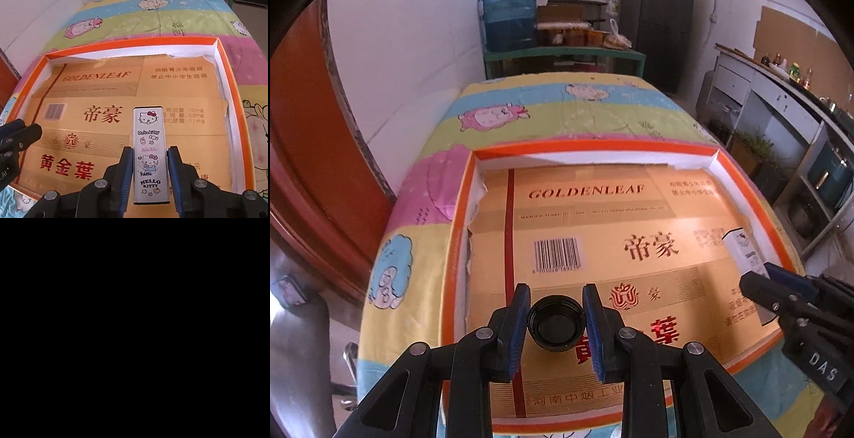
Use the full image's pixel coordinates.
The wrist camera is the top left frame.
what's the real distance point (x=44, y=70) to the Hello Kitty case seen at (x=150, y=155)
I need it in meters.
0.262 meters
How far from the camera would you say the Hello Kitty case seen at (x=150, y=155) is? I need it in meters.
0.118 meters
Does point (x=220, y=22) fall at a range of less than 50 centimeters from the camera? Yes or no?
yes
